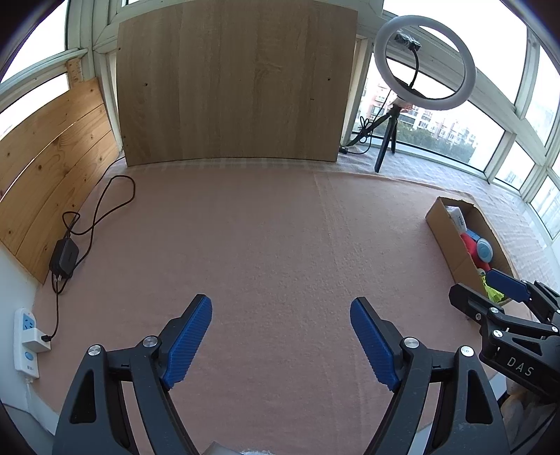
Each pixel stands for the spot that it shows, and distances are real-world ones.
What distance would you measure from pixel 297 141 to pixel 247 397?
0.533 meters

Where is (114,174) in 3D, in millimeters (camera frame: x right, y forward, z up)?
(-470, 454, 175)

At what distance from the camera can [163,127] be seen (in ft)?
1.422

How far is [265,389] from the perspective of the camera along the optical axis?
21.4cm

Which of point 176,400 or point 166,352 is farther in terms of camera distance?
point 176,400

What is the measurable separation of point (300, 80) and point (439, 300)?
1.780 feet

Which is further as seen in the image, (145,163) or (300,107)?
(145,163)

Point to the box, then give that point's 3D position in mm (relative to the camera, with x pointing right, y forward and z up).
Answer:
[451, 238], at (358, 346, -3)

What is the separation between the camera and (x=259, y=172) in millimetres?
482

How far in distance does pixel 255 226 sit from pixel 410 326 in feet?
1.030

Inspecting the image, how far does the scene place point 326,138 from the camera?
0.501 metres

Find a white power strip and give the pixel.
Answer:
(24, 345)

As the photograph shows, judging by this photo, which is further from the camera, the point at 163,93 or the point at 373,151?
the point at 373,151

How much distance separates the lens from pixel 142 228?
0.350m

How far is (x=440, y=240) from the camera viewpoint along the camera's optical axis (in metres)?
0.385

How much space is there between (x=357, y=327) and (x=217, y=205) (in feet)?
1.194

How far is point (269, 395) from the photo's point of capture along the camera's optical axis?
0.210 m

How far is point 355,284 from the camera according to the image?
0.320m

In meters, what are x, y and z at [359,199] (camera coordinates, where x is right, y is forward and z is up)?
(0.177, 0.456, 0.084)
